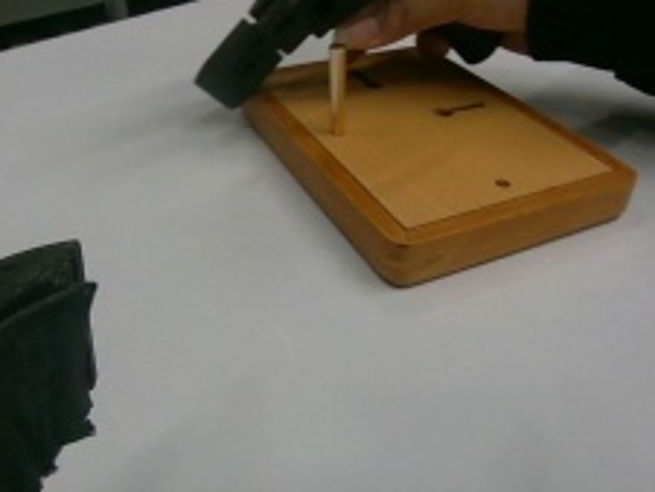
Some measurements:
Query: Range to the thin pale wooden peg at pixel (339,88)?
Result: 28.6 centimeters
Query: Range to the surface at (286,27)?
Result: 28.9 centimeters
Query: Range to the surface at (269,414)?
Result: 18.8 centimeters
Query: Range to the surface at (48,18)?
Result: 186.7 centimeters
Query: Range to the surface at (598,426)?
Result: 18.5 centimeters
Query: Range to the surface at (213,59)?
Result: 31.0 centimeters
